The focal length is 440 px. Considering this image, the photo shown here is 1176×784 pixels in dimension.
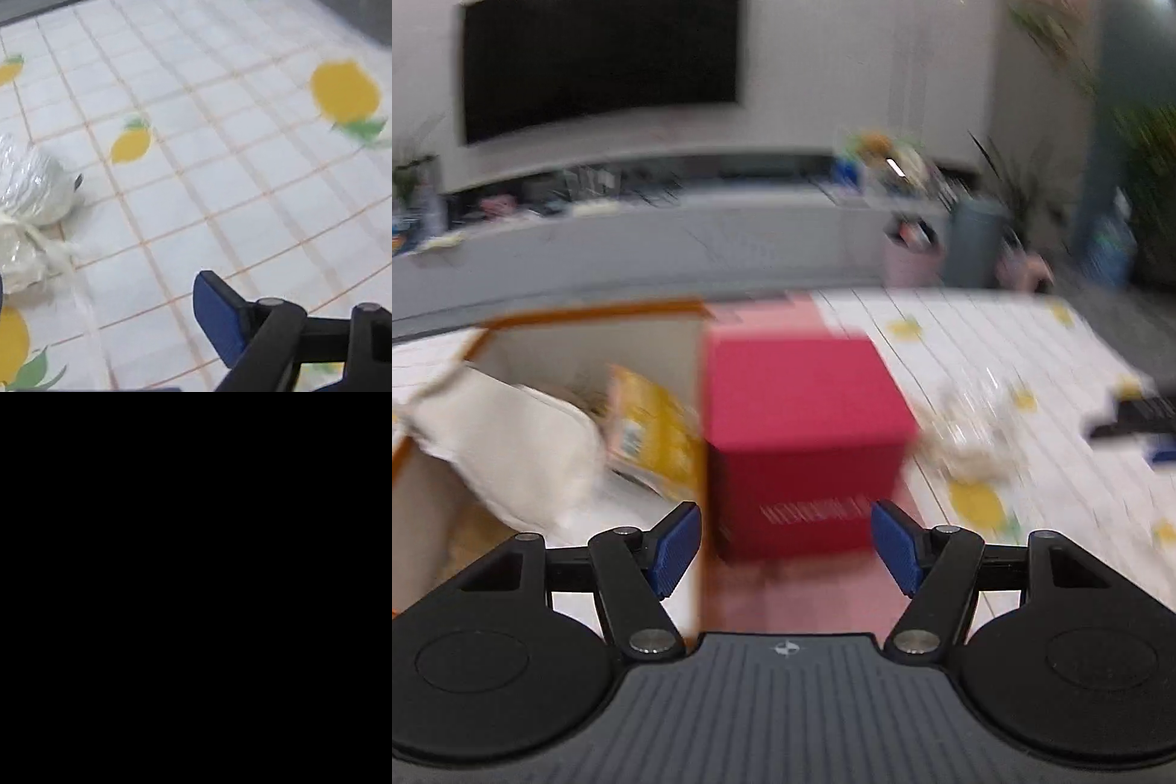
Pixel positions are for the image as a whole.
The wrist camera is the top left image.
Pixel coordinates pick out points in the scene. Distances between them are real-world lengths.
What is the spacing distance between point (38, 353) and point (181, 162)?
0.564 ft

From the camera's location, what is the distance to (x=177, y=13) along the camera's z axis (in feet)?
1.596

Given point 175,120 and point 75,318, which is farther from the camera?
point 175,120

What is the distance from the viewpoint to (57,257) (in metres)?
0.286

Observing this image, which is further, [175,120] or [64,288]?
[175,120]

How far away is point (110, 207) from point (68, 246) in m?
0.042

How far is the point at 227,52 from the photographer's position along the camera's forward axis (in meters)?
0.434

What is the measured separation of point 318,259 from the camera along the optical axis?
28.6 centimetres

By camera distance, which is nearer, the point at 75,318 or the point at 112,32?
the point at 75,318

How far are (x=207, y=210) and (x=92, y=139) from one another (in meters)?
0.115

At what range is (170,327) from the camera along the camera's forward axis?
0.258m

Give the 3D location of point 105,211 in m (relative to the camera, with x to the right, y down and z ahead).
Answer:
(-0.063, 0.011, 0.311)

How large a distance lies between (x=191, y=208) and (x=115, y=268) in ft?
0.221

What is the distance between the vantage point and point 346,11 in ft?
4.185

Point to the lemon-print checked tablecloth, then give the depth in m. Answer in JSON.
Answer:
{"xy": [228, 139], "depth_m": 0.356}

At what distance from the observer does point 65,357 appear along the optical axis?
9.58 inches

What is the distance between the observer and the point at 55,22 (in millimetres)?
485

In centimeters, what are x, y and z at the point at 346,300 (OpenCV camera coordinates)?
(9.6, 6.5, 26.7)
